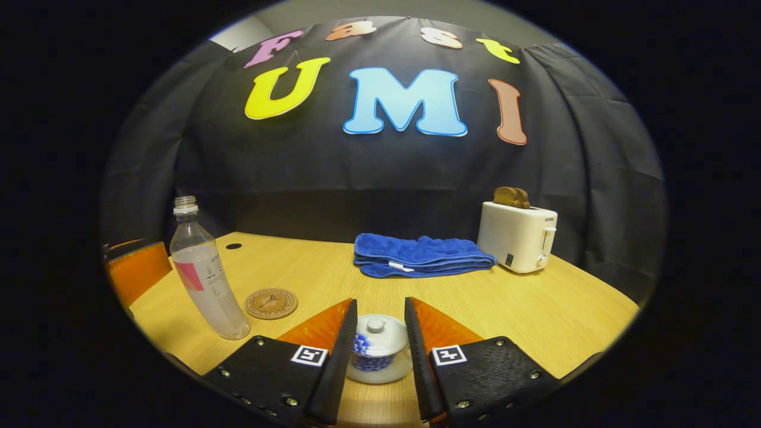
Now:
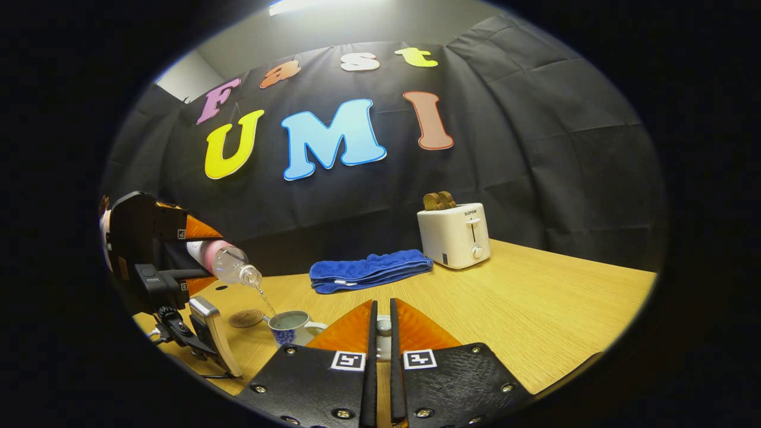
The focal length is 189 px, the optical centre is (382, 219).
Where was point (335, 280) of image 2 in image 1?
[389, 262]
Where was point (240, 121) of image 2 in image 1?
[299, 65]
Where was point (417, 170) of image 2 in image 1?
[488, 158]
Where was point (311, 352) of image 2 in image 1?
on the gripper
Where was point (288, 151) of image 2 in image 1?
[353, 102]
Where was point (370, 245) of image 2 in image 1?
[423, 226]
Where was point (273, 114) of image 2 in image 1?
[340, 64]
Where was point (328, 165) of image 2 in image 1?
[400, 127]
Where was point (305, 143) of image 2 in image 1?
[376, 98]
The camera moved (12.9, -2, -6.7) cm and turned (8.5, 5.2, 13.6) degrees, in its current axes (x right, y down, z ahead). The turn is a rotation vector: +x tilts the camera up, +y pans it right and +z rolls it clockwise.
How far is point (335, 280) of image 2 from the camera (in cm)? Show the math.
In image 1: (389, 262)
Lens distortion: too large to triangulate
Depth by eye: about 44.8 cm
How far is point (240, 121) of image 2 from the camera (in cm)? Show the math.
In image 1: (299, 65)
Lens distortion: too large to triangulate
Depth by eye: about 59.4 cm
